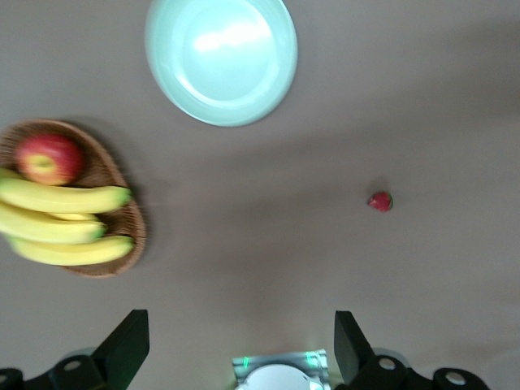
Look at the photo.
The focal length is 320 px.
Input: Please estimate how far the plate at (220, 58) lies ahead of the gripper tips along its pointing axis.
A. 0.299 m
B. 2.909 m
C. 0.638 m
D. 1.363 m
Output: A. 0.299 m
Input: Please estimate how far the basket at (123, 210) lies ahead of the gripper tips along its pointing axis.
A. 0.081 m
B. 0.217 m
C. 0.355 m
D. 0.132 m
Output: C. 0.355 m
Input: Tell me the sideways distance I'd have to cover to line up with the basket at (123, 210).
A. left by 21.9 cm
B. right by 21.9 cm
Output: A. left by 21.9 cm
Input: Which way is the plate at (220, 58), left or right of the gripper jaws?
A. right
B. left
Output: B. left
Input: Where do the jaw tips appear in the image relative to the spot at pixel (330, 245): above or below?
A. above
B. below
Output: B. below
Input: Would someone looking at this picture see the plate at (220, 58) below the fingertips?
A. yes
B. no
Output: B. no
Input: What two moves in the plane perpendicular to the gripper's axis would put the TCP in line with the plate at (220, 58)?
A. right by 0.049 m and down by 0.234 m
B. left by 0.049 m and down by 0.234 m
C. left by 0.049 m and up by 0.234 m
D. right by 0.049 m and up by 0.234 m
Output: C. left by 0.049 m and up by 0.234 m
